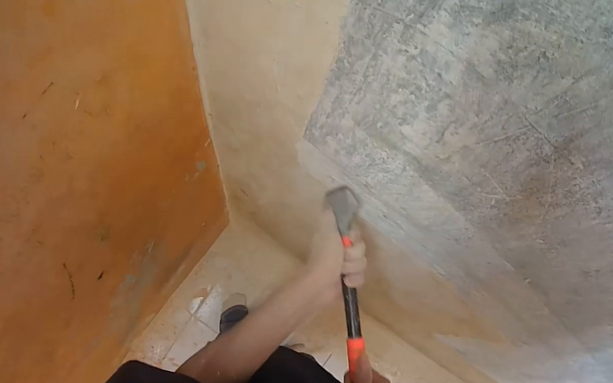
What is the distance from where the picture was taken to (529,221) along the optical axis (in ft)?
0.720

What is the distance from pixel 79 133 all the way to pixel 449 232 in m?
0.425

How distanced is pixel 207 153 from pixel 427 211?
479 millimetres

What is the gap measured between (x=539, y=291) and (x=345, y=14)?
1.145 ft

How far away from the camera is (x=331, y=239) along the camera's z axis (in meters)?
0.392

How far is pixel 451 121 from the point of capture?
208 mm

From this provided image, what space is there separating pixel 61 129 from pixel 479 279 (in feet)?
1.726

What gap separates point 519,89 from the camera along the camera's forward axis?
14.6 centimetres

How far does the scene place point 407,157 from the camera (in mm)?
280

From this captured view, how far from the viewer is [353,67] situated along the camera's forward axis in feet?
0.762

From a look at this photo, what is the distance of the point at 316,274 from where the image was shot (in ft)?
1.227

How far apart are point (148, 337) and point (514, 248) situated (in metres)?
1.389

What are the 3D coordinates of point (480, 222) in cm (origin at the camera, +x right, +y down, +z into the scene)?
(17.1, 2.7, 27.4)

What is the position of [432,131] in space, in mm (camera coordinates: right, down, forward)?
(98, -49, 231)

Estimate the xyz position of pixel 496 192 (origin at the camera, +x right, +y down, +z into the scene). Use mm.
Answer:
(157, -3, 226)

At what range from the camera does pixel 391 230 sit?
434mm

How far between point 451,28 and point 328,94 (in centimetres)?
14.7

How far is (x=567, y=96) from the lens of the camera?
0.402 feet
